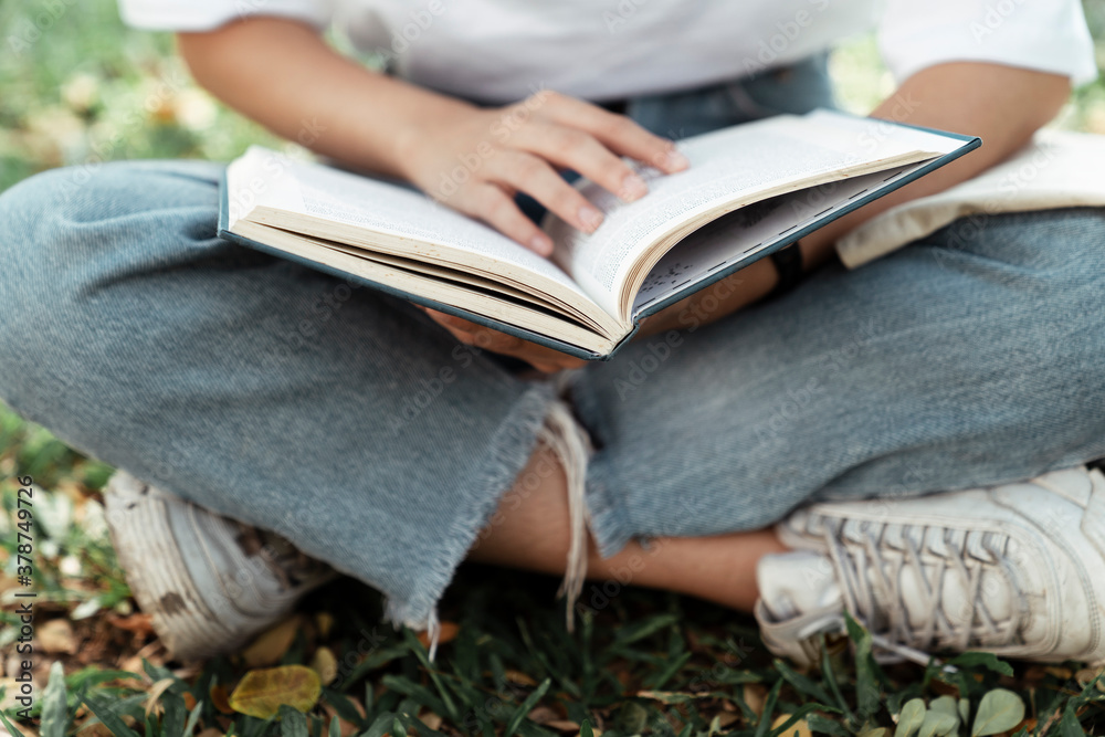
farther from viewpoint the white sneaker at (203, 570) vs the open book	the white sneaker
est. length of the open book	26.2 centimeters
